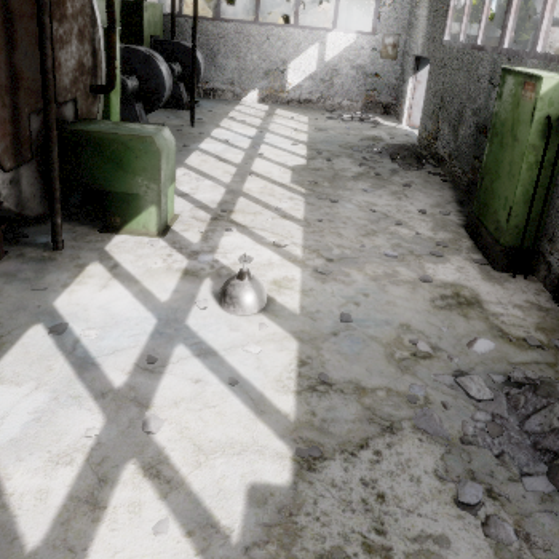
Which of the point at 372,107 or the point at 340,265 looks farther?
the point at 372,107

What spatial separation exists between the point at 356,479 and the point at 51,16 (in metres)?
6.02

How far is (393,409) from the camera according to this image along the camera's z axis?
423cm

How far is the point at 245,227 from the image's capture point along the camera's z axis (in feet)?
23.7

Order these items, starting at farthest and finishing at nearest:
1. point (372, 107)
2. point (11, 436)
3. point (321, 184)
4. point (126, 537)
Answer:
point (372, 107)
point (321, 184)
point (11, 436)
point (126, 537)

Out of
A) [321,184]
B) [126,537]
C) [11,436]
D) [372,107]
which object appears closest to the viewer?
[126,537]

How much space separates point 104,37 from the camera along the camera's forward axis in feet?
25.4

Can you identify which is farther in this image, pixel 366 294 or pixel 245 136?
pixel 245 136

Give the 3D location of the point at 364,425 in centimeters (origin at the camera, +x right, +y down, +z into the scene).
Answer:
(65, 105, 406)

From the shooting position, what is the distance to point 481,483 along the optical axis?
3.68 metres

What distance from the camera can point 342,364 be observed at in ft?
15.3

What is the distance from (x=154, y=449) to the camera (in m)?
3.72

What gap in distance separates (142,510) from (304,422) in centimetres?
126

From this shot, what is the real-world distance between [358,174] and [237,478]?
7572mm

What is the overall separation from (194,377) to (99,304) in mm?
1481

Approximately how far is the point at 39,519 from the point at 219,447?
3.69 feet

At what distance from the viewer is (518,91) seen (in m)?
6.07

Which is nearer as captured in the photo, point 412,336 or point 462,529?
point 462,529

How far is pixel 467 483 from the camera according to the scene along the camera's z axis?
362cm

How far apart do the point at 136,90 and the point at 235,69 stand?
657 centimetres

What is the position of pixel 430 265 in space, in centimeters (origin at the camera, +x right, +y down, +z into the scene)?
(195, -21, 659)

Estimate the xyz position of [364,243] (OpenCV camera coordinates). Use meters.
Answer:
(1.19, -0.53, 7.05)

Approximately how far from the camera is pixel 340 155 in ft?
37.3
